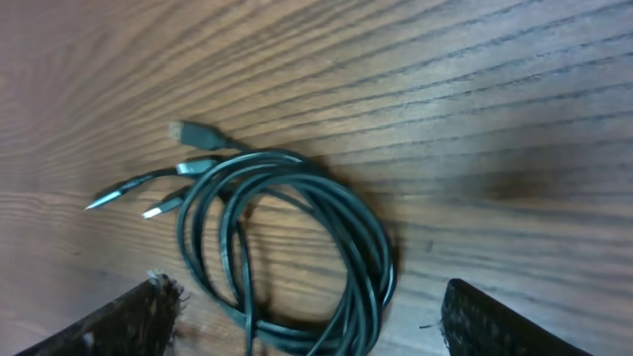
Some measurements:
To line up with the small plug at 170,203, the gripper must shift left.
The forward distance from the fingertips along the gripper's pointing direction to the small plug at 170,203 is 10.9 cm.
